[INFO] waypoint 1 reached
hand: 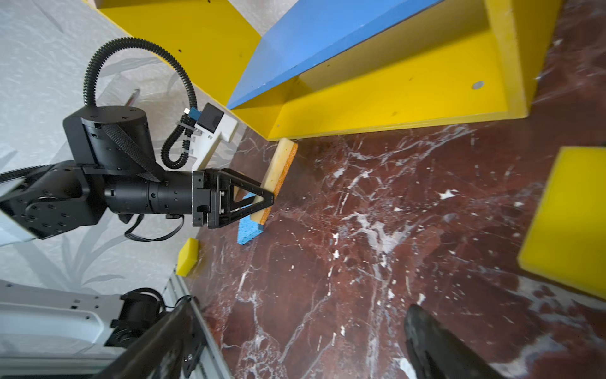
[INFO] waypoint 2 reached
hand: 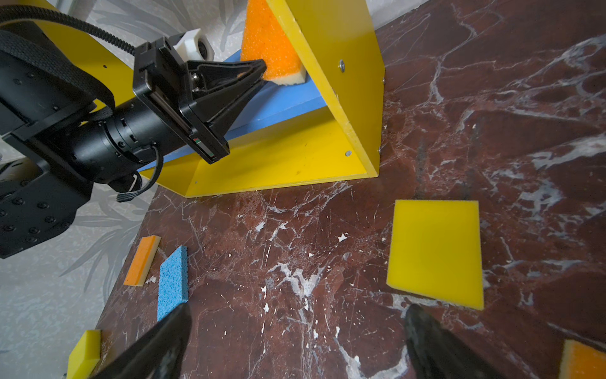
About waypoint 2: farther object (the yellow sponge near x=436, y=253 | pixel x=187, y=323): The yellow sponge near x=436, y=253
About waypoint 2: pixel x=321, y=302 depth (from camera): 26 cm
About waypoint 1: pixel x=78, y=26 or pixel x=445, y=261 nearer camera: Pixel x=445, y=261
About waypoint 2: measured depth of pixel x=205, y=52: 26 cm
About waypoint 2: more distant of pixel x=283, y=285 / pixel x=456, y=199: Pixel x=283, y=285
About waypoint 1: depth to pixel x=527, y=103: 19 cm
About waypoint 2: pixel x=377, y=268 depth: 24 cm
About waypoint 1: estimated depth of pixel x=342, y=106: 40 cm
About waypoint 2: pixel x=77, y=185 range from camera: 20 cm
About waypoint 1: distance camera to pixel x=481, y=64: 23 cm
